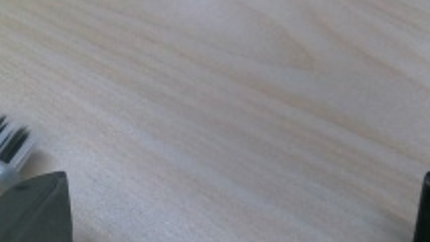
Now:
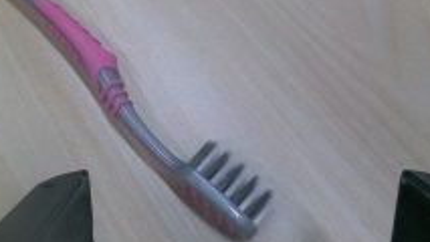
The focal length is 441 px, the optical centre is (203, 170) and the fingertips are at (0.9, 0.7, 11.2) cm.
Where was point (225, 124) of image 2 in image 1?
out of view
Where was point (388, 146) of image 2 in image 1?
[162, 58]
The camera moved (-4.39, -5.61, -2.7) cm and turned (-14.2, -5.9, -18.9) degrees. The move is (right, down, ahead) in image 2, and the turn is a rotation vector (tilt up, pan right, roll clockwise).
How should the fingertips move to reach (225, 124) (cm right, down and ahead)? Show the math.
In image 1: out of view, so can't triangulate
Estimated depth ≈ 14.8 cm
Right of the camera = (x − centre x) × depth / focal length = (225 − 203) × 14.8 / 441 = 0.7 cm
Down from the camera = (y − centre y) × depth / focal length = (124 − 170) × 14.8 / 441 = -1.5 cm
Offset = (right, down, depth) − fingertips = (0.7, -1.5, 14.8) − (0.9, 0.7, 11.2) = (-0.2, -2.2, 3.6) cm
Would closing now pinch that exact spot? no
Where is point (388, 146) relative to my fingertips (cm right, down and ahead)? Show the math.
In image 1: (162, 58)
Lens distortion: small
With the camera's turn undone = (162, 58) rotated by (14.2, 5.9, 18.9) degrees = (267, -68)
Parallax in y = -68 − 146 = -214 px
Pixels from centre = -68 − 170 = -238 px
Depth = (focal length × move down − pixels from centre × move ahead) / parallax = (441 × (-5.61) − (-238) × (-2.7)) / (-214) = (-2474.01 − 642.6) / (-214) = -3116.61 / (-214) = 14.6 cm
Right of the camera = (x − centre x) × depth / focal length = (388 − 203) × 14.6 / 441 = 6.1 cm
Down from the camera = (y − centre y) × depth / focal length = (146 − 170) × 14.6 / 441 = -0.8 cm
Offset = (right, down, depth) − fingertips = (6.1, -0.8, 14.6) − (0.9, 0.7, 11.2) = (5.2, -1.5, 3.4) cm
Would closing now pinch that exact spot? no
